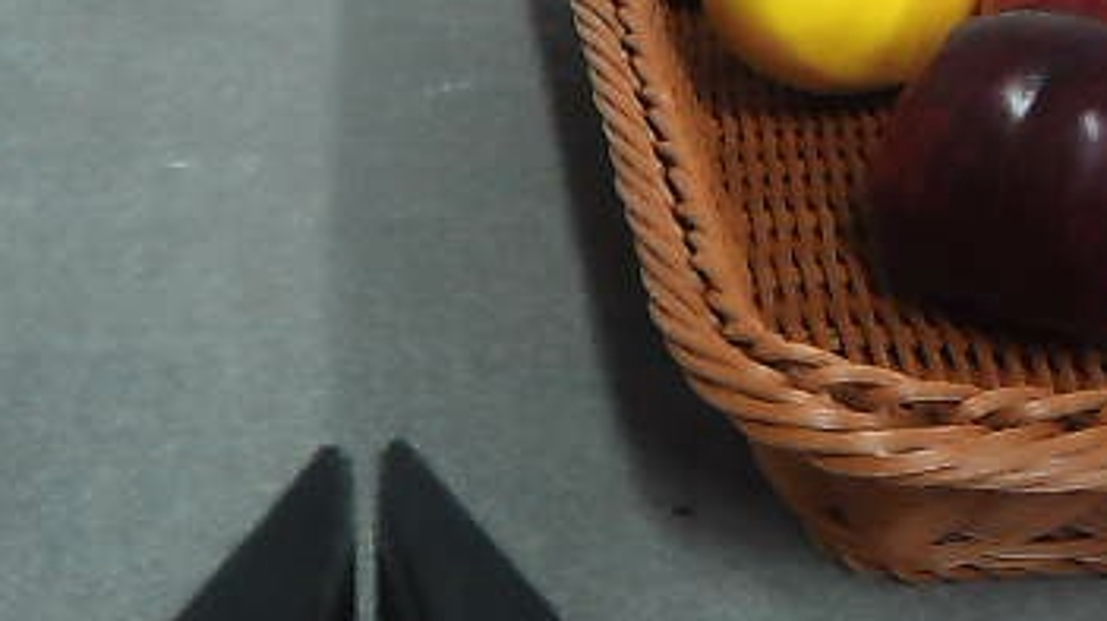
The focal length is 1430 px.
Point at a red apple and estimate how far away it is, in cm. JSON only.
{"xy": [1048, 156], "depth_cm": 26.5}
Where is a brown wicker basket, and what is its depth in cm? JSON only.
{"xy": [944, 449], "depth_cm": 20.7}
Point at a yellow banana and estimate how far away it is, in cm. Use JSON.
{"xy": [831, 14], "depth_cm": 33.6}
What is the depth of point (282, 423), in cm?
29.5
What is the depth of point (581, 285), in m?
0.33
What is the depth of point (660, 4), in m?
0.42
